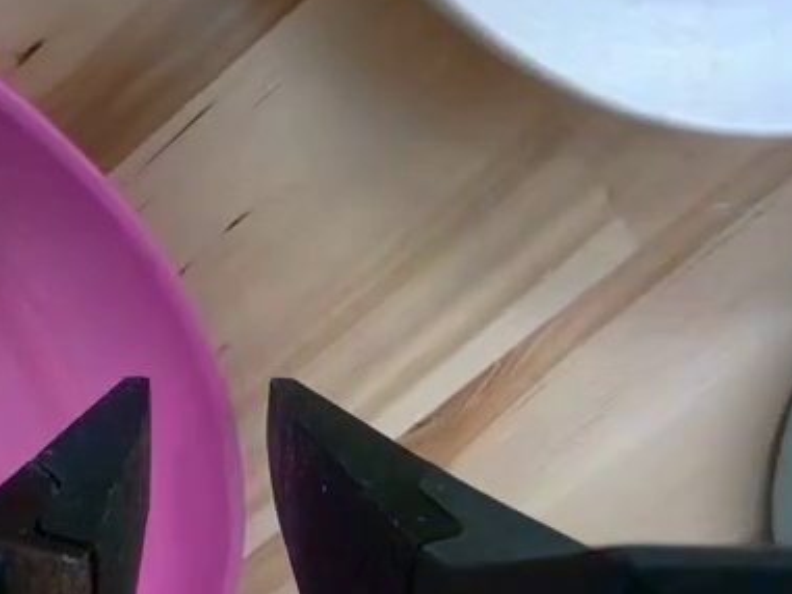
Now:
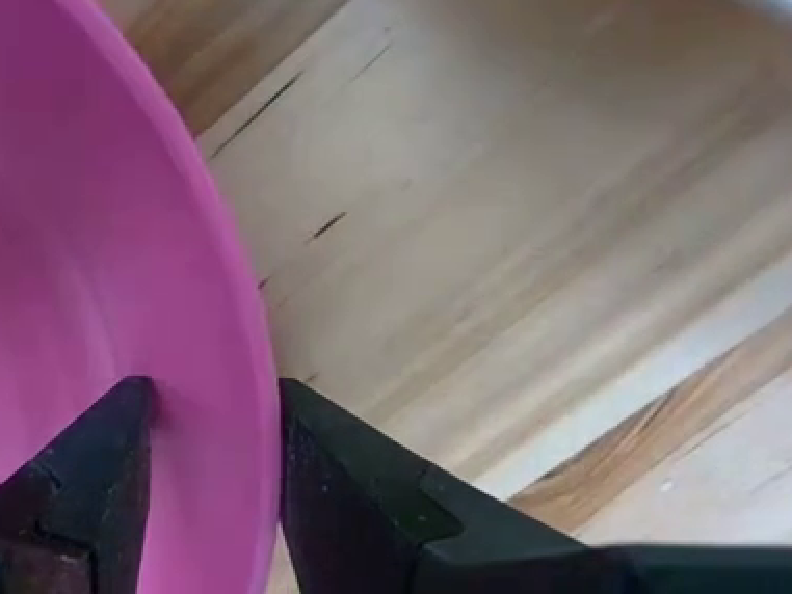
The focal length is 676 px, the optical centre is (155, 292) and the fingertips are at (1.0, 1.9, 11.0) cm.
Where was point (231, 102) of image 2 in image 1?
[158, 126]
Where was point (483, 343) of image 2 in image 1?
[358, 318]
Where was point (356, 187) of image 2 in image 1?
[256, 192]
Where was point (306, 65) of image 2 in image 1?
[216, 97]
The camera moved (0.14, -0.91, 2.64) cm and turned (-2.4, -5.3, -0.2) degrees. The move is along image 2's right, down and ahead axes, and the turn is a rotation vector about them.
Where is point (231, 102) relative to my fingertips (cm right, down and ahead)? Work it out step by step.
Same point in image 1: (158, 126)
Lens distortion: small
Corrected for the turn = (158, 126) rotated by (2.4, 5.3, 0.2) degrees = (222, 95)
Shift in x = 222 - 231 = -9 px, too small to triangulate
Depth by eye ≈ 9.8 cm
Right of the camera = (x - centre x) * depth / focal length = (231 - 155) * 9.8 / 676 = 1.1 cm
Down from the camera = (y - centre y) * depth / focal length = (102 - 292) * 9.8 / 676 = -2.8 cm
Offset = (right, down, depth) - fingertips = (1.1, -2.8, 9.8) - (1.0, 1.9, 11.0) = (0.1, -4.7, -1.2) cm
Would closing now pinch that exact spot? no
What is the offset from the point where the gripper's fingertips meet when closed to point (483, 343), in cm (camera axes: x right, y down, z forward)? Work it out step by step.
Same point in image 1: (358, 318)
Lens distortion: small
Corrected for the turn = (358, 318) rotated by (2.4, 5.3, 0.2) degrees = (428, 291)
Shift in x = 428 - 483 = -55 px
Pixels from centre = 428 - 155 = 273 px
Depth = (focal length * move right - pixels from centre * move ahead) / shift = (676 * 0.14 - 273 * 2.64) / (-55) = (94.64 - 720.72) / (-55) = -626.08 / (-55) = 11.4 cm
Right of the camera = (x - centre x) * depth / focal length = (483 - 155) * 11.4 / 676 = 5.5 cm
Down from the camera = (y - centre y) * depth / focal length = (343 - 292) * 11.4 / 676 = 0.9 cm
Offset = (right, down, depth) - fingertips = (5.5, 0.9, 11.4) - (1.0, 1.9, 11.0) = (4.5, -1.0, 0.4) cm
Would closing now pinch that exact spot? maybe
